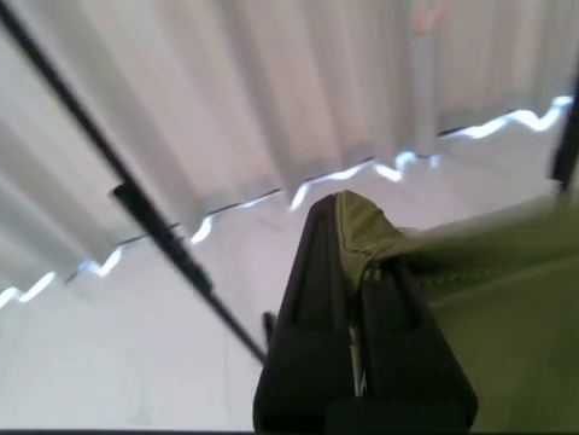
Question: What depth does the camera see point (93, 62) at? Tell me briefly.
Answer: Estimated at 1.09 meters.

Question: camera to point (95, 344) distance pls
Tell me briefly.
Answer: Around 1.32 meters.

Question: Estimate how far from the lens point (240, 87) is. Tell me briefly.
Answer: Roughly 1.19 meters from the viewpoint.

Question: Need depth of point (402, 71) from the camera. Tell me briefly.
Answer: About 1.24 meters.

